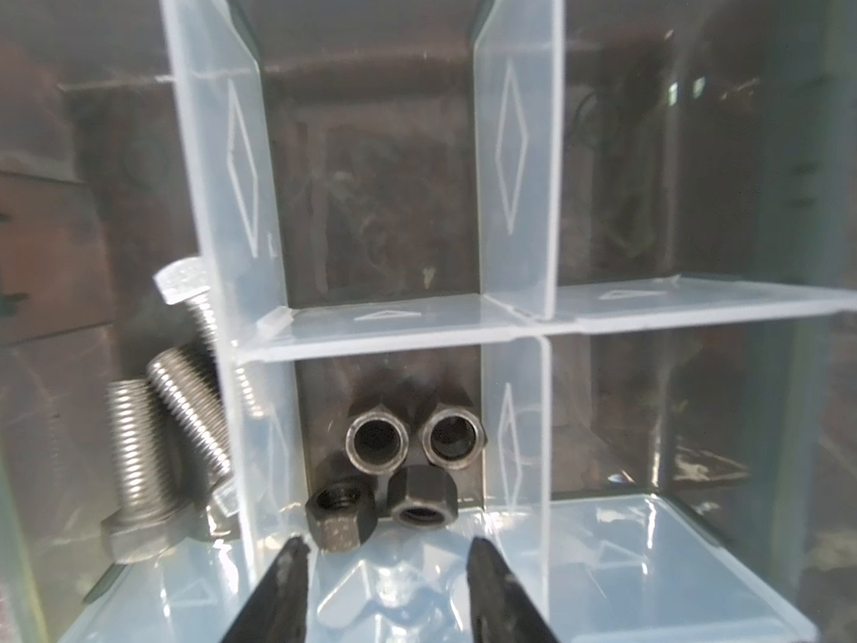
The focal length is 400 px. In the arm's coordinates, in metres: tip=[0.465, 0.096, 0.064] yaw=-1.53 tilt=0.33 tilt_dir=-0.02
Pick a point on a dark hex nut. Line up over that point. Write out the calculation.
Dark hex nut: at (423, 489)
Spot straight below the gripper: (386, 475)
Offset right in the image ~ 0.011 m
Offset up in the image ~ -0.002 m
Image right, in the arm's axes = (cos(yaw), sin(yaw)) = (cos(-1.53), sin(-1.53)) = (0.041, -0.999)
Image up, in the arm's axes = (-sin(yaw), cos(yaw)) = (0.999, 0.041)
Move = offset right * image right + offset up * image up = 0.011 * (0.041, -0.999) + (-0.002) * (0.999, 0.041) = (-0.002, -0.011) m
New position = tip + move = (0.465, 0.096) + (-0.002, -0.011) = (0.463, 0.085) m
Distance to move = sqrt((-0.002)**2 + (-0.011)**2) = 0.011 m
Already lined up (within 0.02 m)? 0.011 < 0.02, so yes
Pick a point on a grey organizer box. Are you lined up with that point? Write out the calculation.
Grey organizer box: at (658, 596)
Spot straight below the gripper: (386, 475)
Offset right in the image ~ 0.070 m
Offset up in the image ~ -0.017 m
Image right, in the arm's axes = (cos(yaw), sin(yaw)) = (cos(-1.53), sin(-1.53)) = (0.041, -0.999)
Image up, in the arm's axes = (-sin(yaw), cos(yaw)) = (0.999, 0.041)
Move = offset right * image right + offset up * image up = 0.070 * (0.041, -0.999) + (-0.017) * (0.999, 0.041) = (-0.014, -0.071) m
New position = tip + move = (0.465, 0.096) + (-0.014, -0.071) = (0.451, 0.025) m
Distance to move = sqrt((-0.014)**2 + (-0.071)**2) = 0.072 m
Lined up (within 0.02 m)? 0.072 >= 0.02, so no
